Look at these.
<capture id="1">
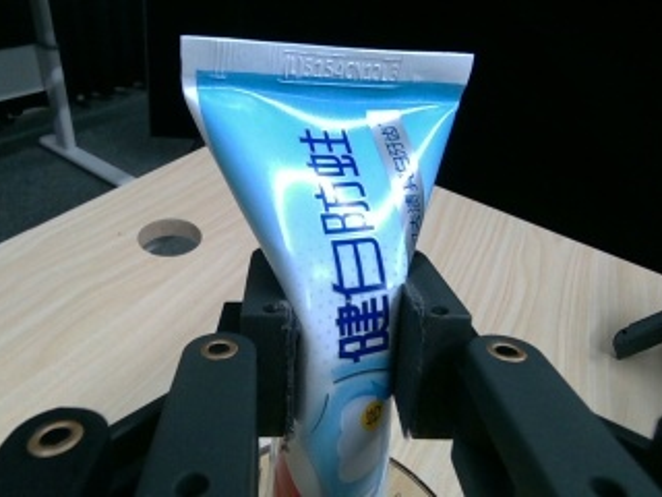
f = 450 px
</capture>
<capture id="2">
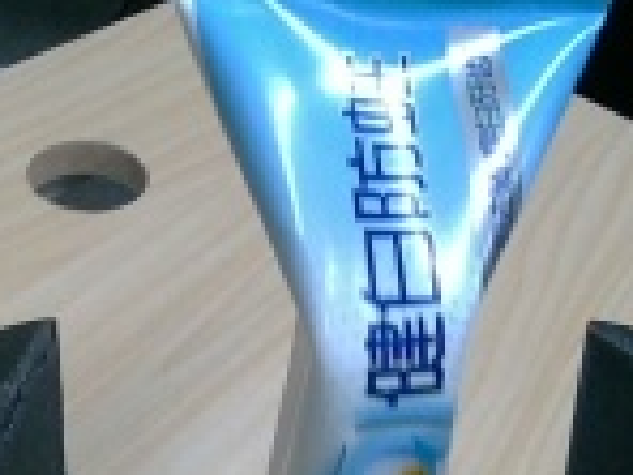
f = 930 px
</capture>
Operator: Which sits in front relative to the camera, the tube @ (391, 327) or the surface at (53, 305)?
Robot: The tube @ (391, 327) is nearer the lens.
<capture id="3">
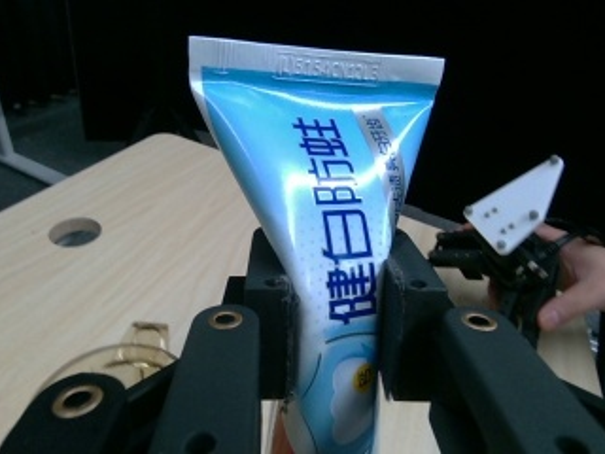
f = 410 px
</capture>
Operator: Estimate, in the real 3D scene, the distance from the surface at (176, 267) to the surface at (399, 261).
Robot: It comes to 13.9 inches.
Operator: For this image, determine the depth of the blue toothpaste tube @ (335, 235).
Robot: Depth: 3.3 inches.
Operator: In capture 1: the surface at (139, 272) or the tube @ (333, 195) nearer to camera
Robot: That would be the tube @ (333, 195).
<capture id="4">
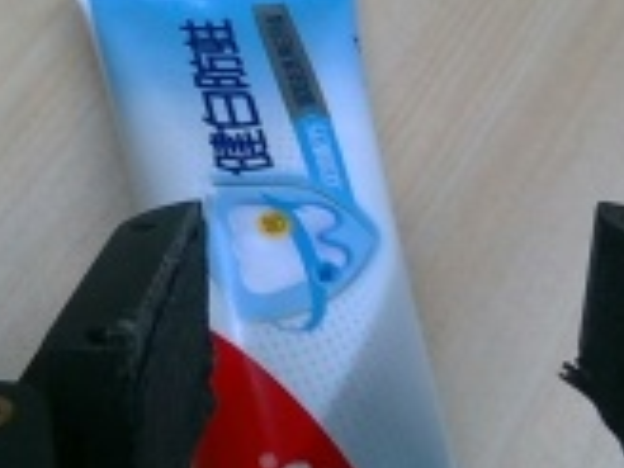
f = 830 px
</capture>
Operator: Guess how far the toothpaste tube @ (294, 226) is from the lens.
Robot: Looks like 5.4 inches.
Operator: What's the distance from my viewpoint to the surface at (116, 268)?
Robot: Close to 3.3 inches.
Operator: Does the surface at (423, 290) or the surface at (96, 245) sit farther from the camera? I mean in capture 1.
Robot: The more distant is the surface at (96, 245).
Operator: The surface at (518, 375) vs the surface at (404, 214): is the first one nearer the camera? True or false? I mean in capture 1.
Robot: true
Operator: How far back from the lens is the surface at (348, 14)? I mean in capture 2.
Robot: Its depth is about 4.6 inches.
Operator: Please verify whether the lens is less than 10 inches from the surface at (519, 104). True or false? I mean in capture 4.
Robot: true
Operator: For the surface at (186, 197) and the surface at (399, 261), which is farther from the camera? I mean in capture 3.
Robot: the surface at (186, 197)
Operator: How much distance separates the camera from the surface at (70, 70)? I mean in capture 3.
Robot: The depth is 86.7 inches.
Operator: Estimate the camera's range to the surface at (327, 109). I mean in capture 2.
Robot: I'd say 4.4 inches.
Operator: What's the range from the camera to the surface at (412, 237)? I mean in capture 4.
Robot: It's roughly 6.6 inches from the lens.
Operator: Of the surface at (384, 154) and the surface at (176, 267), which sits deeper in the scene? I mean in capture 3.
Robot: That would be the surface at (176, 267).
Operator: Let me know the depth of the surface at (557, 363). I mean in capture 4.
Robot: Roughly 6.3 inches.
